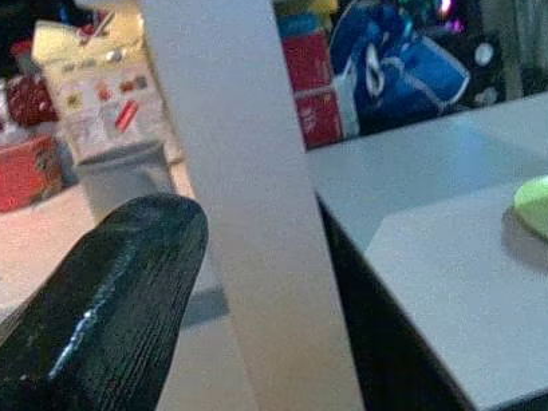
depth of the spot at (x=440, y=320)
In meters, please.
Somewhere near 0.408 m.
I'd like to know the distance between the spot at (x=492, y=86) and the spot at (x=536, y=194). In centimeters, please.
I'd say 86.8 cm.
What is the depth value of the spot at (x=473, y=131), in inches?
Roughly 33.4 in from the viewpoint.
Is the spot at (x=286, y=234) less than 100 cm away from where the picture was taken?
Yes
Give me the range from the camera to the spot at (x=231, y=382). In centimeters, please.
50.7 cm, roughly.
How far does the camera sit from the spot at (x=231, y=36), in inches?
The camera is 16.0 in from the spot at (x=231, y=36).
